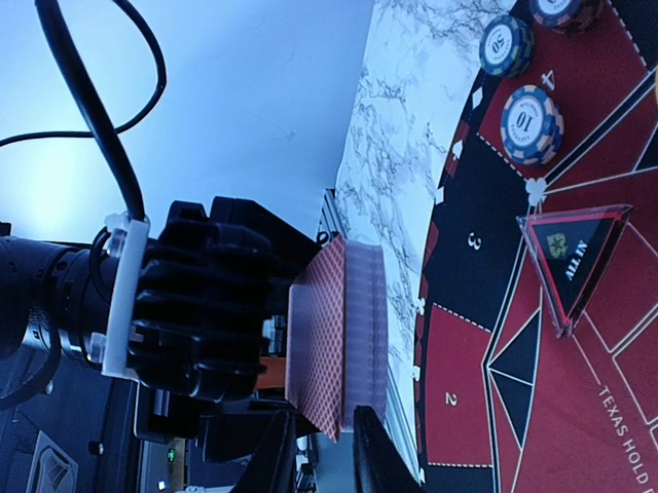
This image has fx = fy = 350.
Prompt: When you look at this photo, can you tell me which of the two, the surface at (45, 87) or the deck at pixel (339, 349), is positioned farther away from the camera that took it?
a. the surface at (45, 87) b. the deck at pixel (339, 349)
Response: a

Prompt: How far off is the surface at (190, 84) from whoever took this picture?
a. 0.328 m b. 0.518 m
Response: b

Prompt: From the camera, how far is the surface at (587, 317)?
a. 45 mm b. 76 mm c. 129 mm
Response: c

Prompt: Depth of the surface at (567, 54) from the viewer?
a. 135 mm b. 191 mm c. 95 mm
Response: a

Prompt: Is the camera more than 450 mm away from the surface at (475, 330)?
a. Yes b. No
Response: b

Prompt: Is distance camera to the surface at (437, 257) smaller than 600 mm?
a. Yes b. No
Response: a

